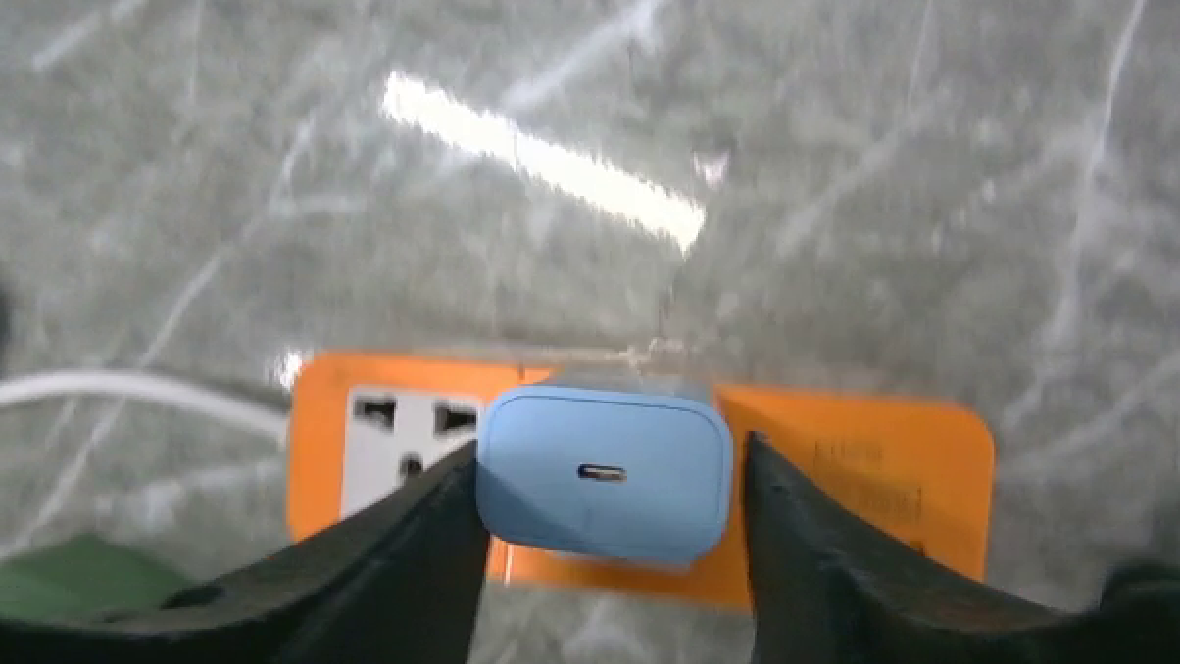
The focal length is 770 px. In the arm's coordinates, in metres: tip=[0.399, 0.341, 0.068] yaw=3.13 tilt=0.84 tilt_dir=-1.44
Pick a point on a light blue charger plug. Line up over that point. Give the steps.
Light blue charger plug: at (602, 467)
Spot straight below the gripper: (613, 459)
Offset right in the image ≈ 0.002 m
Offset up in the image ≈ 0.001 m
Image right, in the arm's axes = (cos(yaw), sin(yaw)) = (cos(3.13), sin(3.13)) = (-1.000, 0.012)
Image up, in the arm's axes = (-sin(yaw), cos(yaw)) = (-0.012, -1.000)
Move = offset right · image right + offset up · image up = 0.002 · (-1.000, 0.012) + 0.001 · (-0.012, -1.000) = (-0.002, -0.001) m
Target = tip + move = (0.399, 0.341) + (-0.002, -0.001) = (0.397, 0.340) m
Distance to move = √((-0.002)² + (-0.001)²) = 0.002 m
Lined up to begin with (within 0.02 m)? 0.002 < 0.02, so yes
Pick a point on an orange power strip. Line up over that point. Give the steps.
Orange power strip: at (908, 465)
Spot straight below the gripper: (613, 459)
Offset right in the image ≈ 0.059 m
Offset up in the image ≈ -0.004 m
Image right, in the arm's axes = (cos(yaw), sin(yaw)) = (cos(3.13), sin(3.13)) = (-1.000, 0.012)
Image up, in the arm's axes = (-sin(yaw), cos(yaw)) = (-0.012, -1.000)
Move = offset right · image right + offset up · image up = 0.059 · (-1.000, 0.012) + (-0.004) · (-0.012, -1.000) = (-0.059, 0.005) m
Target = tip + move = (0.399, 0.341) + (-0.059, 0.005) = (0.340, 0.346) m
Distance to move = √((-0.059)² + 0.005²) = 0.059 m
Lined up to begin with (within 0.02 m)? 0.059 ≥ 0.02, so no
